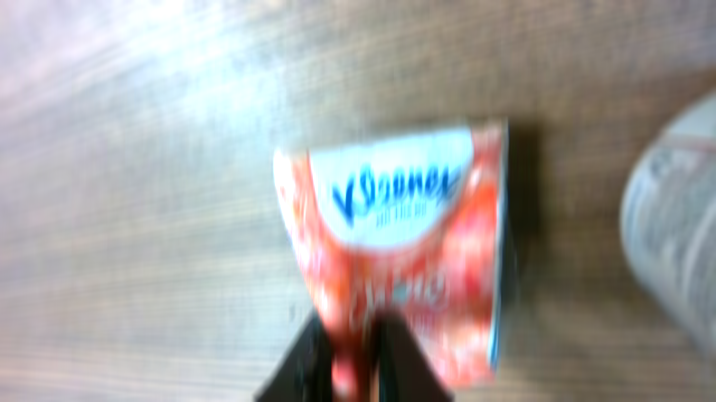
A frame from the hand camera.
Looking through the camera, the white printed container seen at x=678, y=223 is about 6.6 centimeters away.
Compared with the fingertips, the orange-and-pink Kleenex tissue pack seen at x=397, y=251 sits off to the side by 1.0 centimeters to the right.
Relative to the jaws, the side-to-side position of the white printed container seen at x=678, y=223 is 6.0 centimeters to the right.
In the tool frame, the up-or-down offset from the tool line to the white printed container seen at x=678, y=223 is 4.0 centimeters up.
